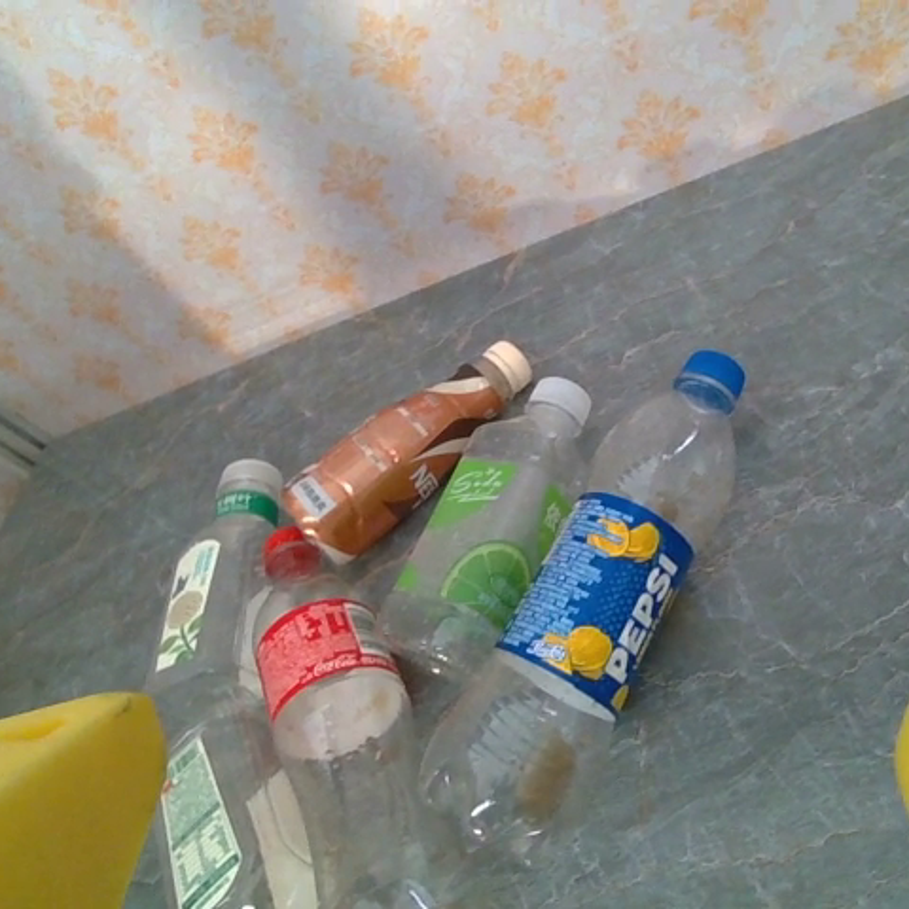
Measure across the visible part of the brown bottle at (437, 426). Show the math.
True size ≈ 16.3 cm
Edge pixels: (305, 533), (523, 358)
Size in the image = sqrt((523 - 305)^2 + (533 - 358)^2) = 280 px
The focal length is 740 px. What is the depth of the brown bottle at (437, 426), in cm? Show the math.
Depth = focal length * true size / size in the image = 740 * 16.3 / 280 = 43.1 cm
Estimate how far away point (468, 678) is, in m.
0.32
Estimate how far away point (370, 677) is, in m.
0.34
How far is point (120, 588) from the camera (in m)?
0.55
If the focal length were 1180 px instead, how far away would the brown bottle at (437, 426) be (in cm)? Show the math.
Depth = focal length * true size / size in the image = 1180 * 16.3 / 280 = 68.7 cm
